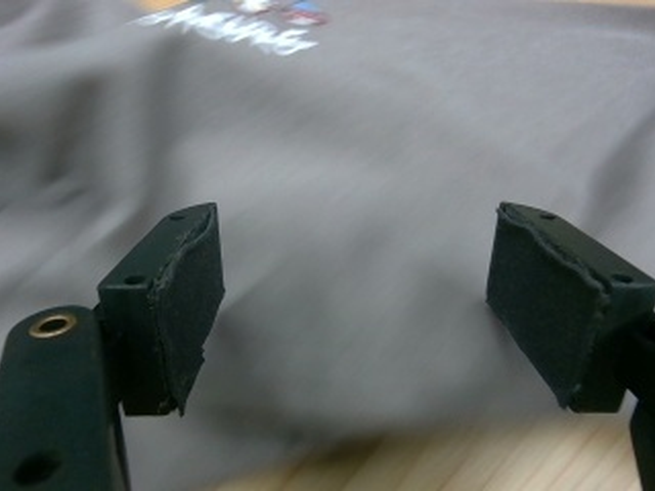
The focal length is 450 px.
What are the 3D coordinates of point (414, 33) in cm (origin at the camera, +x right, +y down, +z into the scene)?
(4.3, -10.5, 22.0)

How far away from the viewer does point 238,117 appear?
7.29 inches

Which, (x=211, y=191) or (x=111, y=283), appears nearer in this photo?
(x=111, y=283)

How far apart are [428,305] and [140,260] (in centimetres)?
9.5

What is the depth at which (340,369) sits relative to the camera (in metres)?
0.130

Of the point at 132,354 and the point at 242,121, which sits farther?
the point at 242,121

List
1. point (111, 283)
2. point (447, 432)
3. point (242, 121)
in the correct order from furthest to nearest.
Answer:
point (242, 121), point (447, 432), point (111, 283)

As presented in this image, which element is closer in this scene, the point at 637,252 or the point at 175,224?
the point at 175,224

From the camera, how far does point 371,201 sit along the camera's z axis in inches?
6.42

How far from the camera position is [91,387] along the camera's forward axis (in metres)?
0.055

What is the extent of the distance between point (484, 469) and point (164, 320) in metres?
0.097

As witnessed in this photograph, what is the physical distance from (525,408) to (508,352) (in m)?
0.016

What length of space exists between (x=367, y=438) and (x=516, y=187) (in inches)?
4.28

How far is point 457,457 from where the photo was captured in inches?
4.76

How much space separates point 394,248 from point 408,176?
33 mm

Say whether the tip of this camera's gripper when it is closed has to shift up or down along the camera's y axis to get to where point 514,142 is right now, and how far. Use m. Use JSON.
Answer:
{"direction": "up", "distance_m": 0.038}

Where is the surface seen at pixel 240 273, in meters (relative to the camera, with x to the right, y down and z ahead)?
(-0.024, 0.008, 0.123)

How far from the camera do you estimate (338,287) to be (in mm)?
138

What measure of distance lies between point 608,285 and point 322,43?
0.590 feet

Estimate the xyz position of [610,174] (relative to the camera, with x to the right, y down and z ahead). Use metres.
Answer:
(0.112, -0.028, 0.174)

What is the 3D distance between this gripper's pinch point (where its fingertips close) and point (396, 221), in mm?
56

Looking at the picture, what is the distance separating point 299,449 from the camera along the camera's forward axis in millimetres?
113

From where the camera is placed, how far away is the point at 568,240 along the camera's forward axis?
0.089 metres

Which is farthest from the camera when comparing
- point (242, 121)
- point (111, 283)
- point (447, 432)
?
point (242, 121)

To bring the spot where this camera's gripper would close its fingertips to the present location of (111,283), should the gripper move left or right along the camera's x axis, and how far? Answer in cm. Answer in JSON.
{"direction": "left", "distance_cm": 3.9}

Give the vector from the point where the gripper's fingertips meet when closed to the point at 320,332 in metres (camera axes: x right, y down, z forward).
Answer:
(-0.007, 0.030, 0.022)

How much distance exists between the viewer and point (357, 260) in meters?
0.145
